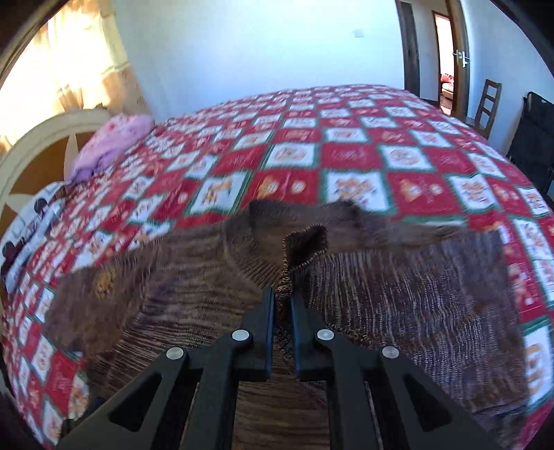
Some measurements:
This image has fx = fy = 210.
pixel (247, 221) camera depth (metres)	0.208
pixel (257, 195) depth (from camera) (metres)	0.248
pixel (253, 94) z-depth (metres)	1.574
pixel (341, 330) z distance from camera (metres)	0.127
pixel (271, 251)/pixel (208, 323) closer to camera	pixel (208, 323)
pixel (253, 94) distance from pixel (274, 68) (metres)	0.315
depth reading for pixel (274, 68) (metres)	1.392
